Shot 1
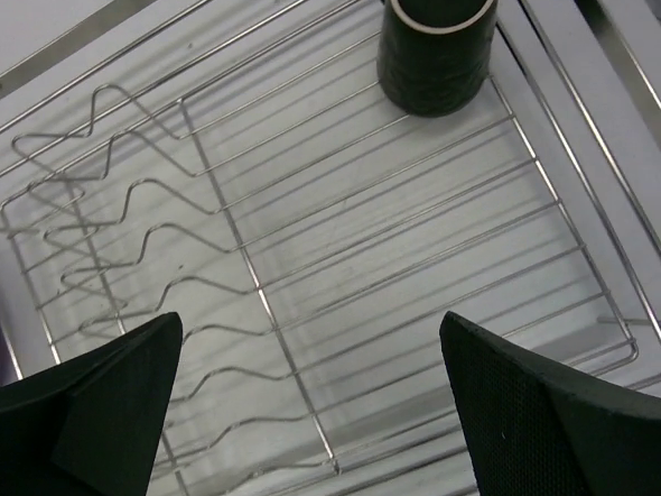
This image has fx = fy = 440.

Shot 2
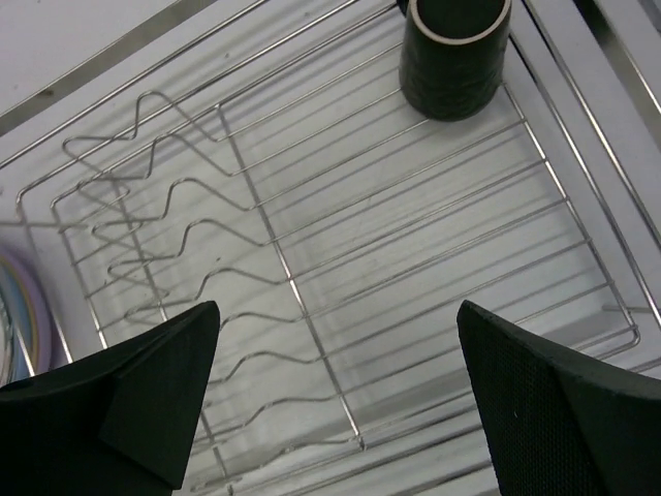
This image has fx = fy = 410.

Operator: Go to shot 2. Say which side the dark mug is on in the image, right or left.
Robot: right
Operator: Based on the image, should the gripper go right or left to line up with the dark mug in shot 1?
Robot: right
